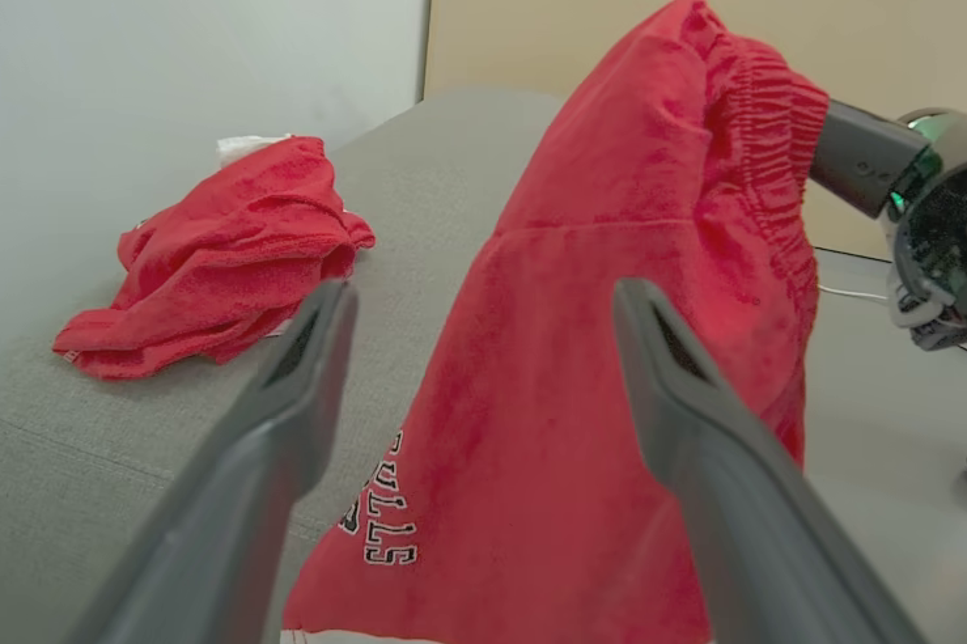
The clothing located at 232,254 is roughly 10.2 centimeters across.
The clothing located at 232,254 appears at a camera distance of 36.6 centimeters.
